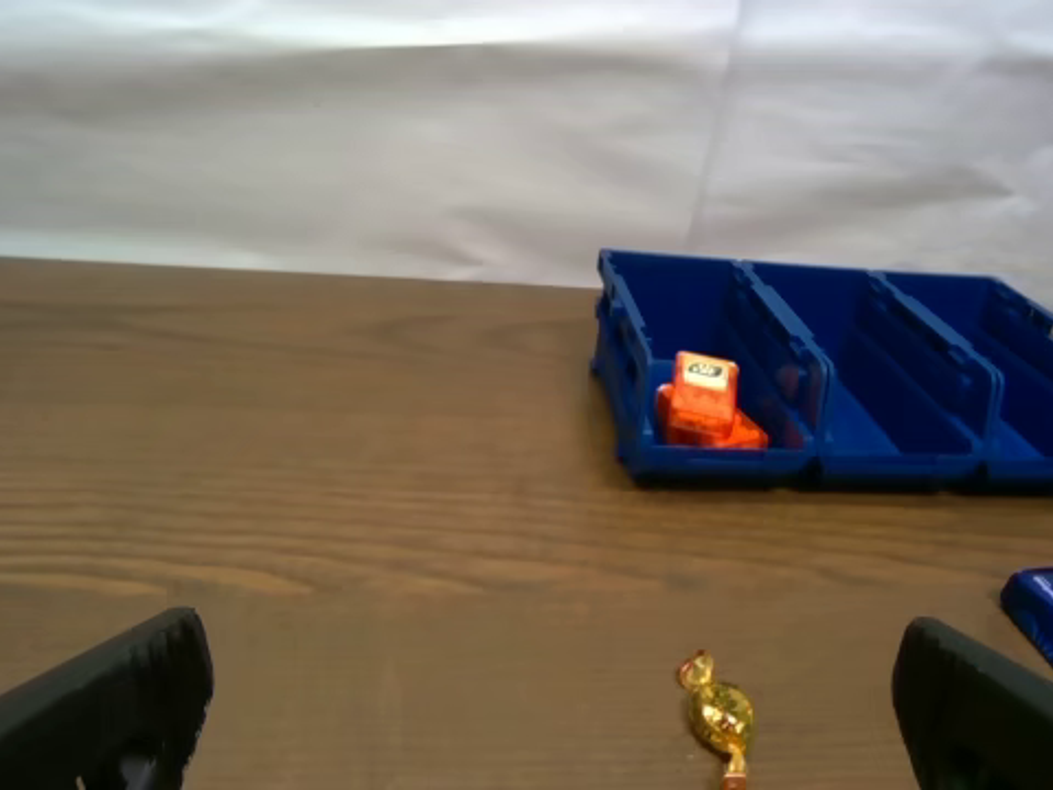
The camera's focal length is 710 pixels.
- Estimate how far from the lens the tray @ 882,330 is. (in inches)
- Approximately 18.6 inches.
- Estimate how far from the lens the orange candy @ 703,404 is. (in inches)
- Approximately 15.5 inches.
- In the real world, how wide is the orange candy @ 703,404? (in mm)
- Approximately 35 millimetres.
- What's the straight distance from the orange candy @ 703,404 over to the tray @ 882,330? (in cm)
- Approximately 16.7 centimetres.
